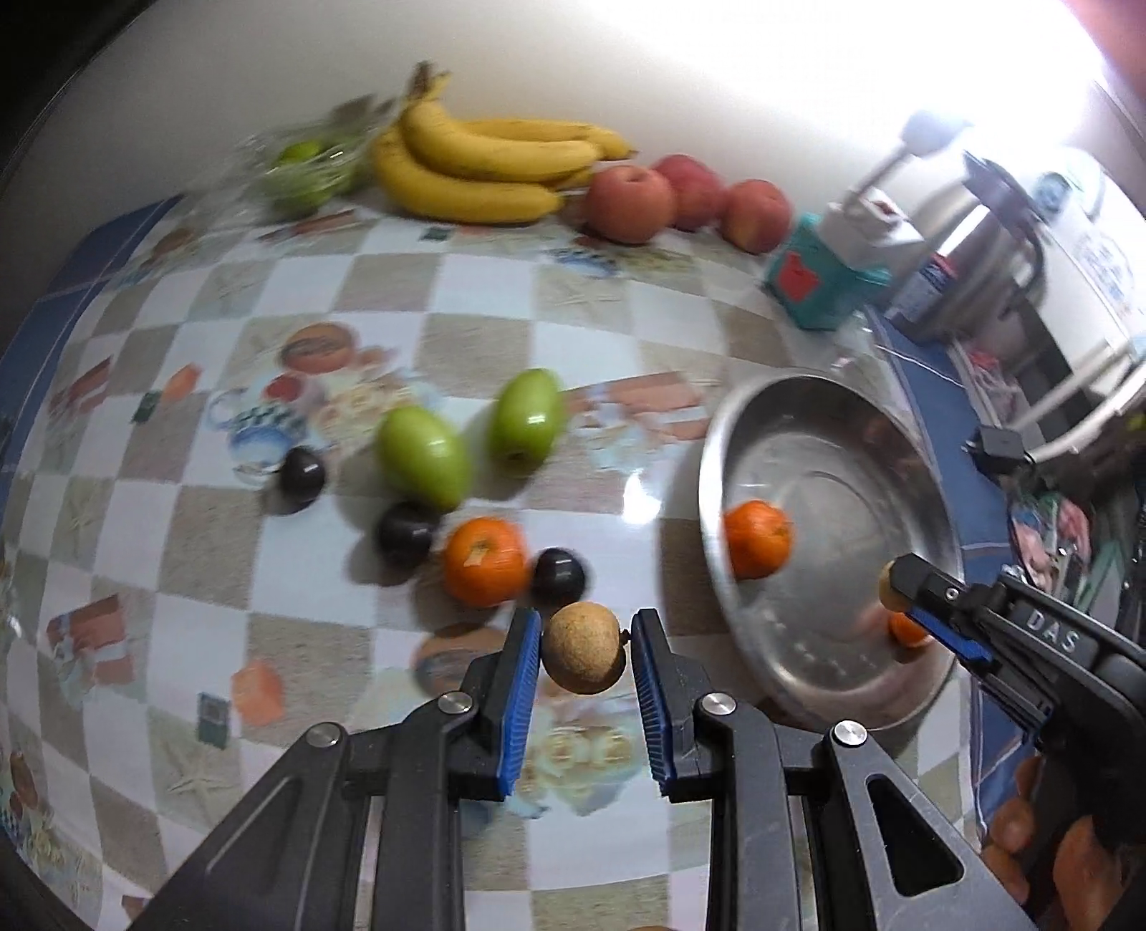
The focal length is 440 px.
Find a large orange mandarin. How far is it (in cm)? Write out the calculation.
Position in the image: (483, 561)
Endpoints: (478, 518), (490, 607)
Apparent span = √((490 − 478)² + (607 − 518)²) = 90 px
True span ≈ 3.6 cm
Depth = focal length × true span ÷ apparent span = 440 × 3.6 ÷ 90 = 17.6 cm
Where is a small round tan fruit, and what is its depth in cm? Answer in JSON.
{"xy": [582, 654], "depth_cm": 11.2}
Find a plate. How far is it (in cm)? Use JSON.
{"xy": [797, 441], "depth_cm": 26.7}
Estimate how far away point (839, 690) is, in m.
0.207
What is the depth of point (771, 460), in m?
0.256
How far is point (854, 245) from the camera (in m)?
0.232
